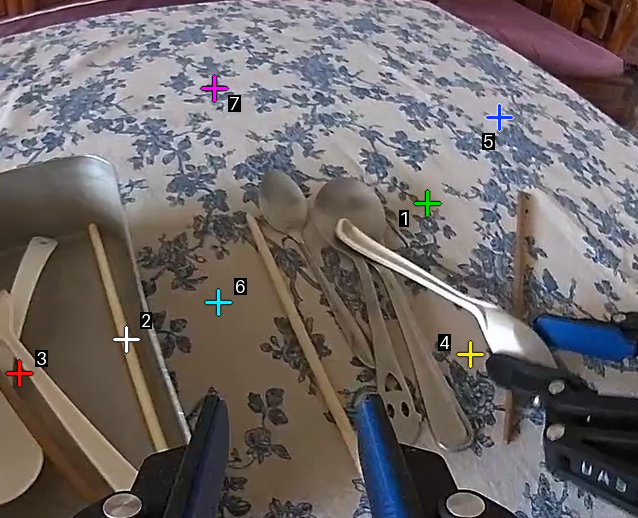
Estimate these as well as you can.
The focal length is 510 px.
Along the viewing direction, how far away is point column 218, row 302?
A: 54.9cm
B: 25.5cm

B

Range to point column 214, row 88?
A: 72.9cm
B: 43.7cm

B

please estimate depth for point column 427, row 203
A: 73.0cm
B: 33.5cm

B

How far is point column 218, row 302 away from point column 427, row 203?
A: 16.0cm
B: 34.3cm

A

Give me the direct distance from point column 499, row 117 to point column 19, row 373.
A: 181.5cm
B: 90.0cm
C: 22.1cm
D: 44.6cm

D

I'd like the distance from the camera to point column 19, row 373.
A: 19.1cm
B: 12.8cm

A

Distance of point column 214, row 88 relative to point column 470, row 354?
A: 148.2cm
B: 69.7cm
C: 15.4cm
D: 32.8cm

D

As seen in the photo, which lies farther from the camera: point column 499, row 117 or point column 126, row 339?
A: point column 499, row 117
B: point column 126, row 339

A

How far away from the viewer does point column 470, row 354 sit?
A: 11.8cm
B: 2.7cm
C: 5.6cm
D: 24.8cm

D

